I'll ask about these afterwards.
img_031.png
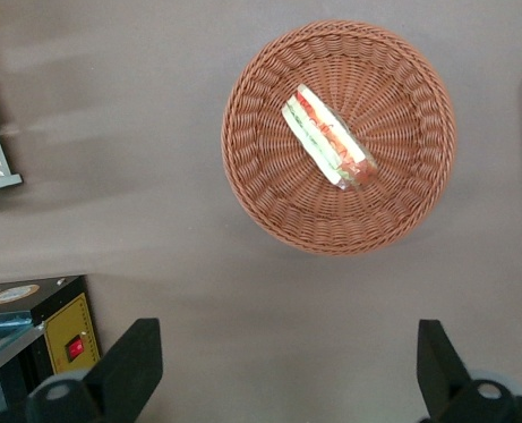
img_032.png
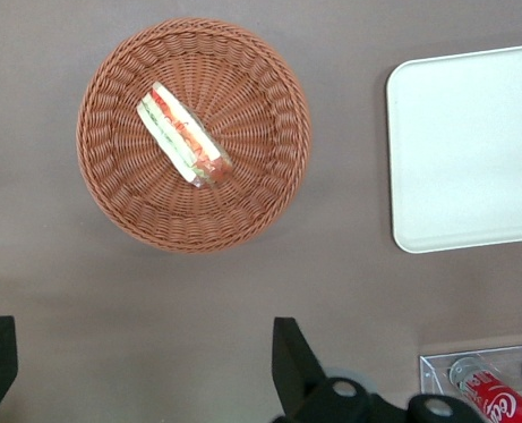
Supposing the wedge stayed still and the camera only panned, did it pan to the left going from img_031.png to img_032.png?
no
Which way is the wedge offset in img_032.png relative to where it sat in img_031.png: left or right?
left
